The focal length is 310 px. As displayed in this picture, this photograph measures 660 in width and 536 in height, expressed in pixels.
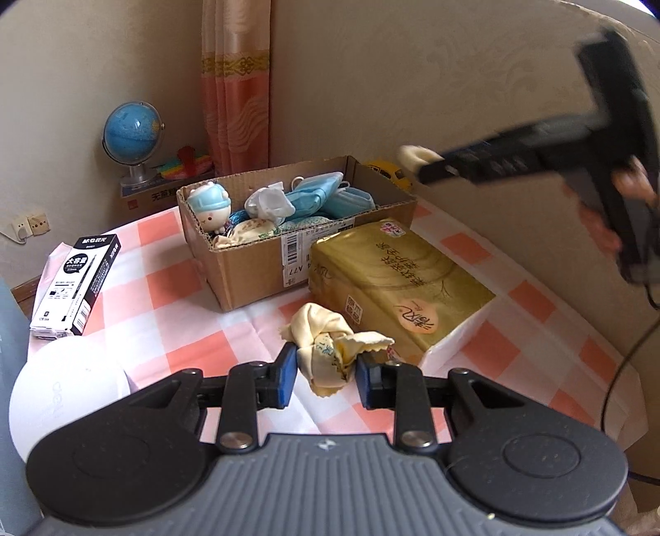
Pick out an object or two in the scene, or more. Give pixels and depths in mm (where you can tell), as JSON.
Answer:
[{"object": "cardboard box", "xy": [264, 263], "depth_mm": 251}, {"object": "yellow cloth", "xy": [330, 349], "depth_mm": 136}, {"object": "doll", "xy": [209, 205], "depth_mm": 282}, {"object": "lidded tub", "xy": [62, 392]}, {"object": "globe", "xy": [132, 135], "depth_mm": 732}, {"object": "tissue pack", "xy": [396, 284], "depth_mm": 221}]

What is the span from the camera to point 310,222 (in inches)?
12.80

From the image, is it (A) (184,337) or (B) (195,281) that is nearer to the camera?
(A) (184,337)

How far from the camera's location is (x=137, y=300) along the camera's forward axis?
270mm

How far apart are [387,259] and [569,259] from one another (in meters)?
0.267

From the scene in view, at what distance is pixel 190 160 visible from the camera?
38.38 inches

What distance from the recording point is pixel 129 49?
666mm

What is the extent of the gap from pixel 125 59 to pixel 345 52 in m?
0.824

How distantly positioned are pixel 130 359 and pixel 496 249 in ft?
1.474

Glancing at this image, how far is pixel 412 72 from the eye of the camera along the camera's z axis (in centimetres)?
39.2

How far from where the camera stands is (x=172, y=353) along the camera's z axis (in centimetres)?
23.1

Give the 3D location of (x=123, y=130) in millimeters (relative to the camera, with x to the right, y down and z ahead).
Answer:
(-620, -447, 707)

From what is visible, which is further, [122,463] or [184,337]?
[184,337]

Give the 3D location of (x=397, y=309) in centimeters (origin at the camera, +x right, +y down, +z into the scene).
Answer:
(4.8, 2.1, 20.4)

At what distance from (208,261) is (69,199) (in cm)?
109.9

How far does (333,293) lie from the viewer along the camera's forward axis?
253 millimetres

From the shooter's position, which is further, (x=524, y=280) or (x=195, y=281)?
(x=524, y=280)

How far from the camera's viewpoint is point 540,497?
0.035m
